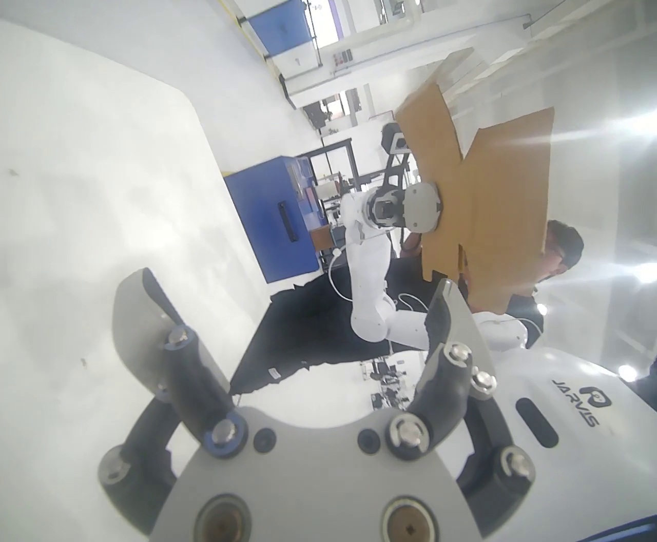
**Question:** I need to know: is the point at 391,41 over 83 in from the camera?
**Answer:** yes

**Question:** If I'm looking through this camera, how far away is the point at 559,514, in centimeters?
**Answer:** 22.0

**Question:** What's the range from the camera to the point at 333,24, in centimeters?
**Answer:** 508.8

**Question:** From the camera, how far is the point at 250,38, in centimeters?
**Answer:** 392.8

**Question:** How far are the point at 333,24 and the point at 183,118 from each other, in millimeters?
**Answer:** 6829

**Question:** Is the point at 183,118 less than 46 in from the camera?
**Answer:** yes

